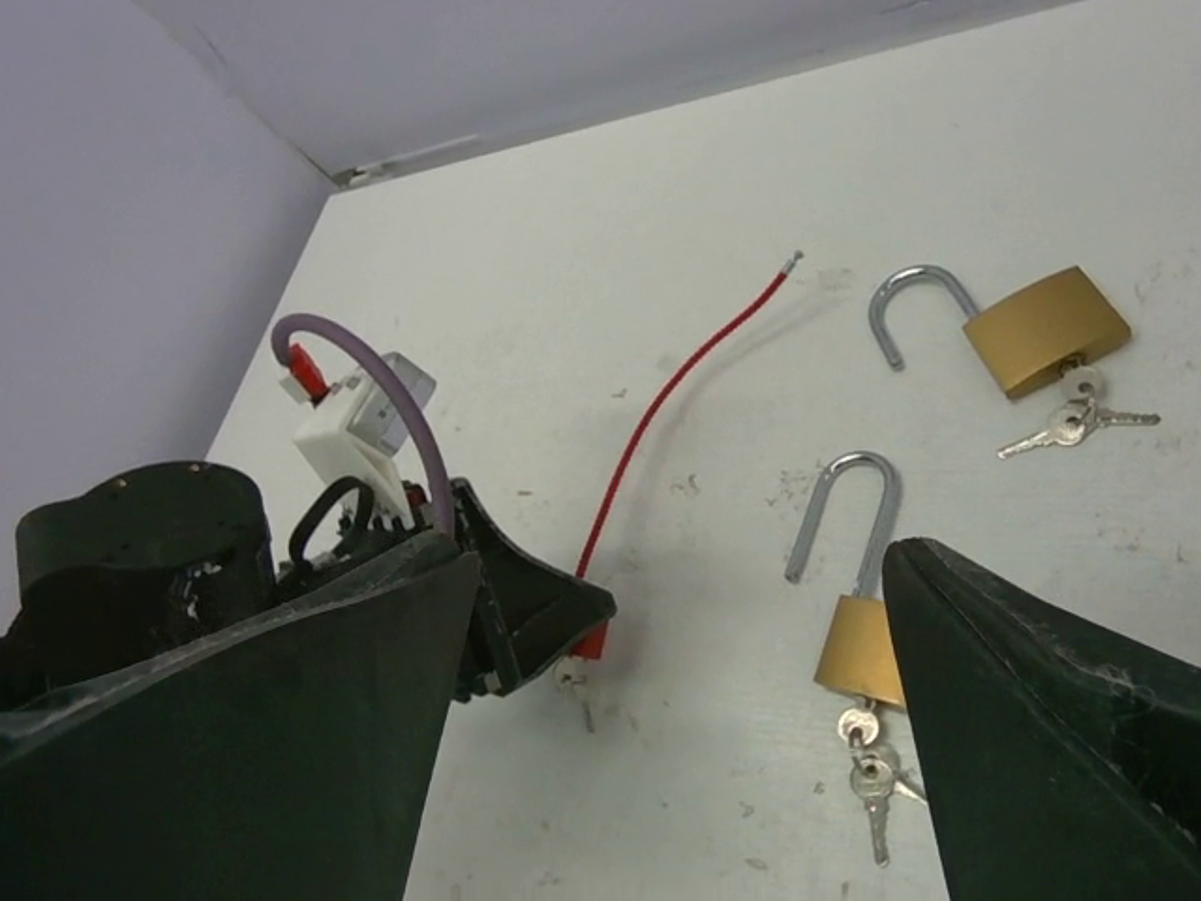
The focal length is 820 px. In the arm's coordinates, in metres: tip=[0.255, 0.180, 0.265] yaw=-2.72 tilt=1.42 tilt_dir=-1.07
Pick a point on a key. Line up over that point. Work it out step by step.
Key: pixel (1063, 432)
Where the gripper would land: (953, 765)
Error right in the image: about 0.077 m
Error up in the image: about 0.151 m
Image right, in the arm's axes = (cos(yaw), sin(yaw)) = (cos(-2.72), sin(-2.72)) = (-0.912, -0.409)
Image up, in the arm's axes = (-sin(yaw), cos(yaw)) = (0.409, -0.912)
Move = error right * image right + error up * image up = 0.077 * (-0.912, -0.409) + 0.151 * (0.409, -0.912) = (-0.008, -0.169) m
Target = tip + move = (0.255, 0.180) + (-0.008, -0.169) = (0.247, 0.011) m
Distance to move = sqrt((-0.008)^2 + (-0.169)^2) = 0.169 m
Lined up before the move (within 0.02 m)? 0.169 >= 0.02, so no
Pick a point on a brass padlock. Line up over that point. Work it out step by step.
Brass padlock: pixel (1051, 327)
Where the gripper would land: (953, 765)
Error right in the image: about 0.085 m
Error up in the image: about 0.205 m
Image right, in the arm's axes = (cos(yaw), sin(yaw)) = (cos(-2.72), sin(-2.72)) = (-0.912, -0.409)
Image up, in the arm's axes = (-sin(yaw), cos(yaw)) = (0.409, -0.912)
Move = error right * image right + error up * image up = 0.085 * (-0.912, -0.409) + 0.205 * (0.409, -0.912) = (0.006, -0.222) m
Target = tip + move = (0.255, 0.180) + (0.006, -0.222) = (0.261, -0.042) m
Distance to move = sqrt(0.006^2 + (-0.222)^2) = 0.222 m
Lined up before the move (within 0.02 m)? 0.222 >= 0.02, so no
